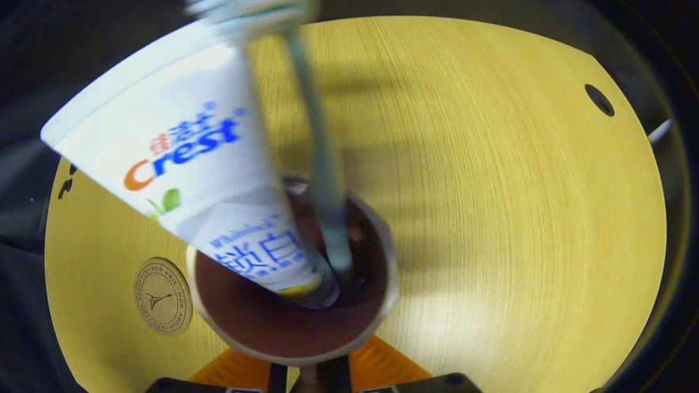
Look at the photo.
What distance separates the spot at (423, 345) from the camera? Reply in plain English.
=> Looking through the camera, the spot at (423, 345) is about 6.2 inches away.
Compute the depth of the spot at (133, 229) in camera coordinates. Reply in plain English.
=> The camera sees the spot at (133, 229) at a depth of 8.4 inches.
Report the depth value at the spot at (390, 96). Reply in plain English.
=> Judging by eye, the spot at (390, 96) is 8.4 inches from the camera.
Could you estimate how far the spot at (120, 238) is from the camera? Reply in plain English.
=> The range from the camera to the spot at (120, 238) is 8.4 inches.
